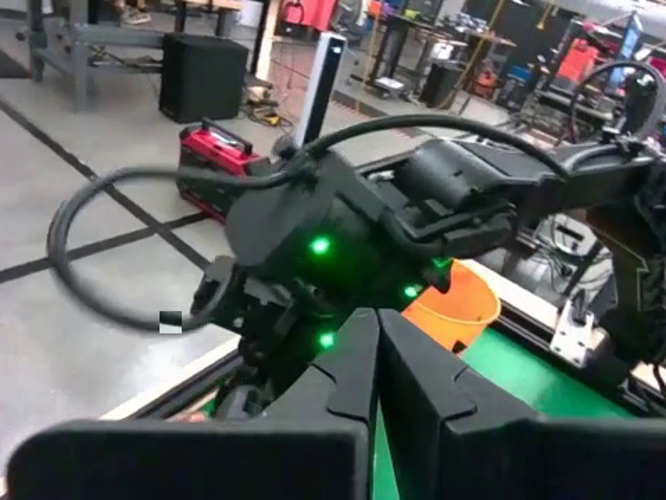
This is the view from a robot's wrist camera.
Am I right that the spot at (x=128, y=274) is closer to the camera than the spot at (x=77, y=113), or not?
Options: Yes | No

Yes

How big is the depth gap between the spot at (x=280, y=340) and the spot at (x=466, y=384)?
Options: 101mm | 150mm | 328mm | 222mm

222mm

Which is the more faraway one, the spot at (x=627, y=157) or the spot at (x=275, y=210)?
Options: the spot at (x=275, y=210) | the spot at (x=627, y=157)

the spot at (x=627, y=157)

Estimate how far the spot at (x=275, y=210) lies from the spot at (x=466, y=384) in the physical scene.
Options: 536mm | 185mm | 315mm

185mm

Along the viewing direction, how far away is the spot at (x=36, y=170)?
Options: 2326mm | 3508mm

2326mm

